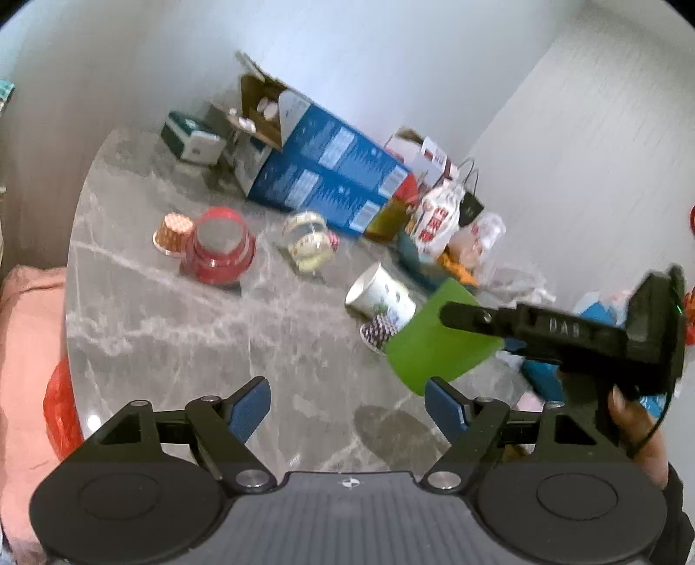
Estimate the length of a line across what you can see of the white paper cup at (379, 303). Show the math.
Actual size: about 6.7 cm
Opposite edges: (367, 317), (399, 281)
Size in the image = sqrt((399 - 367)^2 + (317 - 281)^2) = 48 px
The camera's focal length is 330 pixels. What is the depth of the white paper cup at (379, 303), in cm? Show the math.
Distance from the camera = focal length * actual size / size in the image = 330 * 6.7 / 48 = 46.1 cm
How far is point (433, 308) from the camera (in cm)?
23.9
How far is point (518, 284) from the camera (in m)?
0.806
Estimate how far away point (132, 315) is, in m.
0.222
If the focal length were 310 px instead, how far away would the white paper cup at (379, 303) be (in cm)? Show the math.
Distance from the camera = focal length * actual size / size in the image = 310 * 6.7 / 48 = 43.3 cm
